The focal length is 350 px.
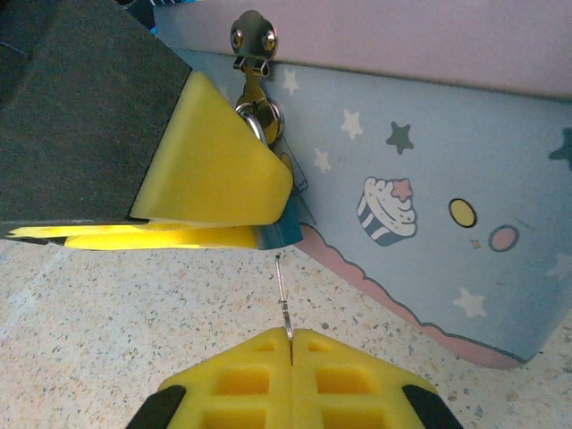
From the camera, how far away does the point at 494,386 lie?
0.136m

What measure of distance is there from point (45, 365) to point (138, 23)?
0.857ft

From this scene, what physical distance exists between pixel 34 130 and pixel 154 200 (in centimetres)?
2.4

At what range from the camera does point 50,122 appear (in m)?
0.063

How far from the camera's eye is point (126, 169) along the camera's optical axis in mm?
66

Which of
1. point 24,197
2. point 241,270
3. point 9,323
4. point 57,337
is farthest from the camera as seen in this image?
point 9,323

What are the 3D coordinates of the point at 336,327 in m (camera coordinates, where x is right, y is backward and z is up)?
(0.025, -0.175, -0.055)

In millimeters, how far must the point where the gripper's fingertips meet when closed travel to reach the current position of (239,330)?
110

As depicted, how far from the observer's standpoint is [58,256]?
312 millimetres

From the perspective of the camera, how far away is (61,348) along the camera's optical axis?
244mm

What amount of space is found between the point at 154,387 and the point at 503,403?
0.172 m

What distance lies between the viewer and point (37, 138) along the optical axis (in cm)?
6.2

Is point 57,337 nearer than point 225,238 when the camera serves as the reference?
No

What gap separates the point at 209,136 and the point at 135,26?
0.085 feet

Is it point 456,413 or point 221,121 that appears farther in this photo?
point 456,413

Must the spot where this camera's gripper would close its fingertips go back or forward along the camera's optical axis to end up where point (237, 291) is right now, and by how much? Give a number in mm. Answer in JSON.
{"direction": "forward", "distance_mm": 118}

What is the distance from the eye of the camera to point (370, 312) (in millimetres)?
172

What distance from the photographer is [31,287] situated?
30.2 cm

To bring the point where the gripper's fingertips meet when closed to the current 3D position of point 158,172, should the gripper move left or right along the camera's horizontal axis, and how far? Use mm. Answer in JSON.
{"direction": "left", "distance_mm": 26}

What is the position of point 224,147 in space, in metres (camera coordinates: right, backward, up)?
(-0.014, -0.077, 0.015)

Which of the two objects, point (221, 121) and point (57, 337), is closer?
point (221, 121)

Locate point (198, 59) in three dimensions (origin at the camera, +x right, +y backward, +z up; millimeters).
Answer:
(-32, -124, 57)

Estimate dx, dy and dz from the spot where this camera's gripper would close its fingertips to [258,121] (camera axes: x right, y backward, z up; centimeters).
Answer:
(-0.9, -0.3, 6.1)

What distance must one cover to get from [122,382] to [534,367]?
0.691ft

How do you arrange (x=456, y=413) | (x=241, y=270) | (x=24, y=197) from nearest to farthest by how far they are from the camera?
1. (x=24, y=197)
2. (x=456, y=413)
3. (x=241, y=270)

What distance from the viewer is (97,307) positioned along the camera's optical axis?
253 millimetres
